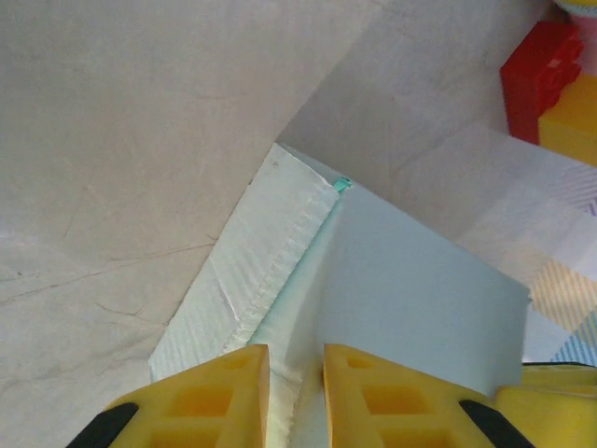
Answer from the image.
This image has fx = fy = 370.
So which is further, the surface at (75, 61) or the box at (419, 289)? box at (419, 289)
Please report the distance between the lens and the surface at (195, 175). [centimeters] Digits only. 11.6
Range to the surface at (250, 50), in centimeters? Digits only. 10.5
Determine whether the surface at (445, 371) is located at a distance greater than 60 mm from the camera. Yes.
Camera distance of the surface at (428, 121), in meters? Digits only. 0.176
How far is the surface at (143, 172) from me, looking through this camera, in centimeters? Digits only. 10.6
